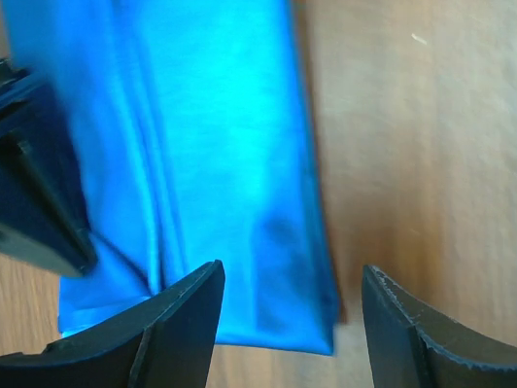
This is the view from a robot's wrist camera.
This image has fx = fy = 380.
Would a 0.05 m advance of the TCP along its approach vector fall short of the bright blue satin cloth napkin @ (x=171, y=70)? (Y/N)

Y

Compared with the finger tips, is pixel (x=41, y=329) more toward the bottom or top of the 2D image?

Bottom

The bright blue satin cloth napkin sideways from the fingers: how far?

Left 0.059 m

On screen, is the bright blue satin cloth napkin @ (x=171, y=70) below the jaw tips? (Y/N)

N

